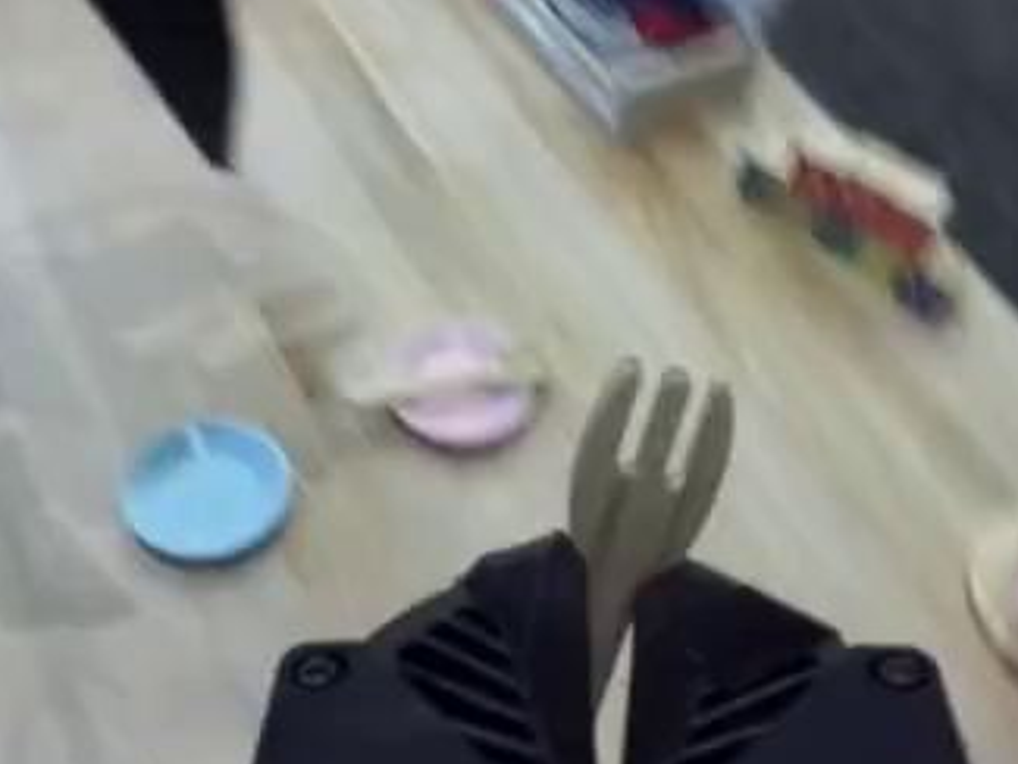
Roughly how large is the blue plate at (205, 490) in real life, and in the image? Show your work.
Real size ≈ 7.8 cm
Edges: (123, 491), (289, 491)
Size in the image = 289 - 123 = 166 px
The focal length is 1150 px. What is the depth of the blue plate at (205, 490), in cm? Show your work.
Distance = focal length × real size / size in the image = 1150 × 7.8 / 166 = 54.0 cm
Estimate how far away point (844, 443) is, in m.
0.622
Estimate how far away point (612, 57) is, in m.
0.716
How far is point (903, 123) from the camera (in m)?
2.167
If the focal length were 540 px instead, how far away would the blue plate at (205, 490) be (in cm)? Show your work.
Distance = focal length × real size / size in the image = 540 × 7.8 / 166 = 25.4 cm
